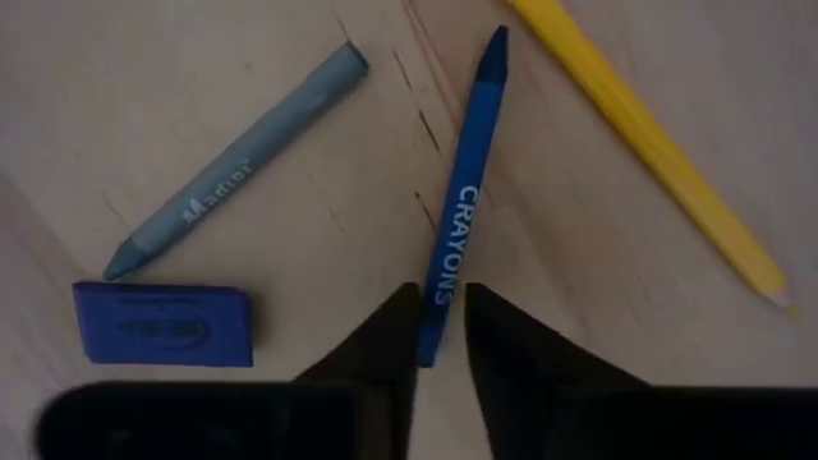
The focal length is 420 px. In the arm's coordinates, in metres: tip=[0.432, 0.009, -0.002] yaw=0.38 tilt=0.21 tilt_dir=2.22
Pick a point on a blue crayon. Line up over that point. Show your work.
Blue crayon: at (456, 229)
Spot straight below the gripper: (449, 305)
Gap right in the picture ≈ 0.002 m
Gap up in the picture ≈ 0.021 m
Picture right, in the arm's axes = (cos(yaw), sin(yaw)) = (cos(0.38), sin(0.38)) = (0.929, 0.371)
Picture up, in the arm's axes = (-sin(yaw), cos(yaw)) = (-0.371, 0.929)
Move = gap right × picture right + gap up × picture up = 0.002 × (0.929, 0.371) + 0.021 × (-0.371, 0.929) = (-0.006, 0.020) m
New position = tip + move = (0.432, 0.009) + (-0.006, 0.020) = (0.426, 0.029) m
Length of the move = √((-0.006)² + 0.020²) = 0.021 m
Lined up already (within 0.02 m)? 0.021 ≥ 0.02, so no
